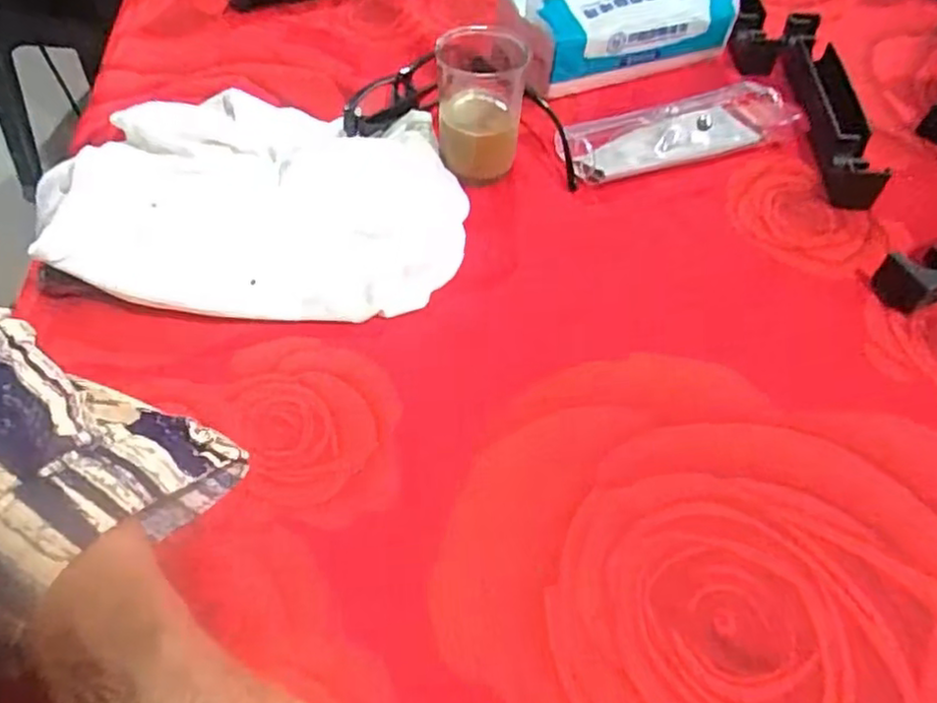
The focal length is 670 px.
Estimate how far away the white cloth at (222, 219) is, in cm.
39.5
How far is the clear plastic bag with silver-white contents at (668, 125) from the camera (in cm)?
44.9
